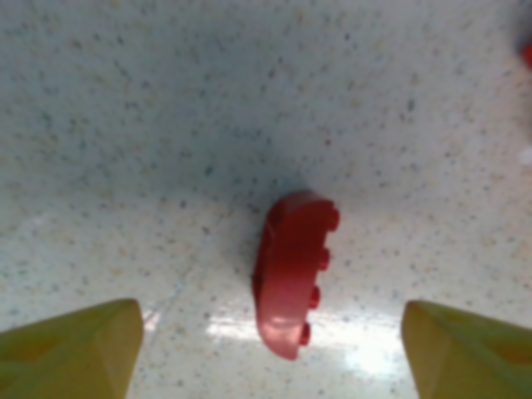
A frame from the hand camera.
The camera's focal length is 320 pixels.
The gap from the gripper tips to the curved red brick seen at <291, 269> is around 29 millimetres.
